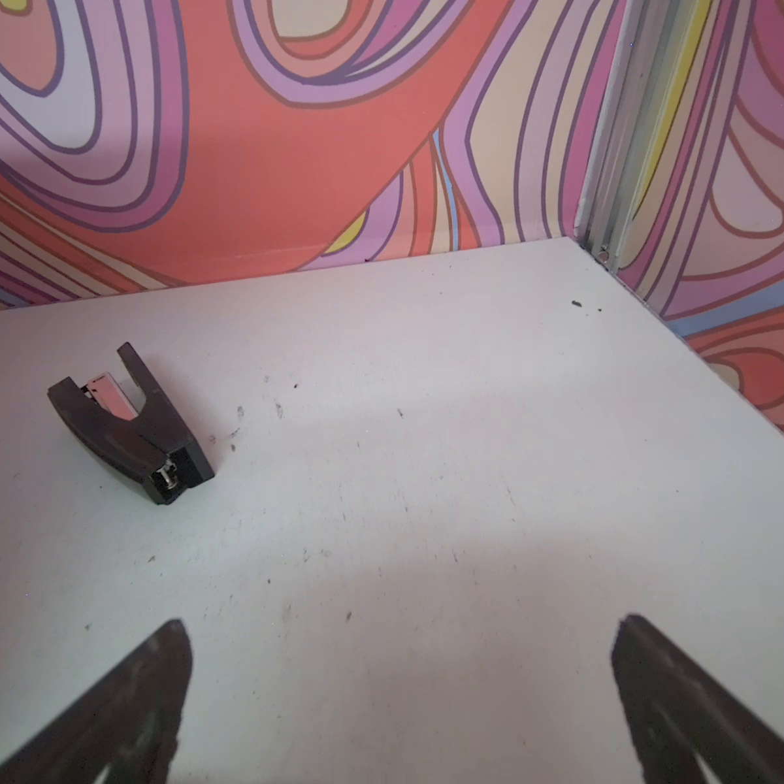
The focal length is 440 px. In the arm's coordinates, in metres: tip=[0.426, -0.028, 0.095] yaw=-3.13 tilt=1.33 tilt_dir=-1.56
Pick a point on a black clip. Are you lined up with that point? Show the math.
Black clip: at (147, 445)
Going straight down, the gripper lands at: (413, 753)
Offset right in the image ~ -0.133 m
Offset up in the image ~ 0.112 m
Image right, in the arm's axes = (cos(yaw), sin(yaw)) = (cos(-3.13), sin(-3.13)) = (-1.000, -0.012)
Image up, in the arm's axes = (-sin(yaw), cos(yaw)) = (0.012, -1.000)
Move = offset right * image right + offset up * image up = -0.133 * (-1.000, -0.012) + 0.112 * (0.012, -1.000) = (0.134, -0.110) m
Goal = tip + move = (0.426, -0.028) + (0.134, -0.110) = (0.560, -0.138) m
Length of the move = sqrt(0.134**2 + (-0.110)**2) = 0.173 m
Lined up (within 0.02 m)? 0.173 >= 0.02, so no
